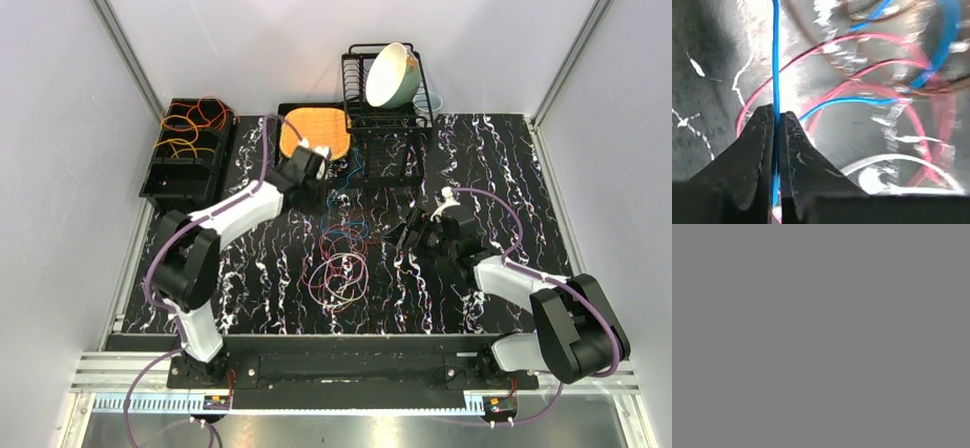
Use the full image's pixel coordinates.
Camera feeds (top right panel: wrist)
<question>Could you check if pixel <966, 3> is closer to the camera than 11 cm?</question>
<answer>no</answer>
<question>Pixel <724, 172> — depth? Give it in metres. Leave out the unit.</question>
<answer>0.087</answer>
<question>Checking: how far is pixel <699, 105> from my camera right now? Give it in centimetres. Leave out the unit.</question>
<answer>20.1</answer>
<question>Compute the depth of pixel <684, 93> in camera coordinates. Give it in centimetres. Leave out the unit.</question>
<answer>19.6</answer>
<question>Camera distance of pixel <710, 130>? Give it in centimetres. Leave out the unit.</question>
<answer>20.8</answer>
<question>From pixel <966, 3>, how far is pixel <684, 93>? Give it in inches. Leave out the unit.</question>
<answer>6.1</answer>
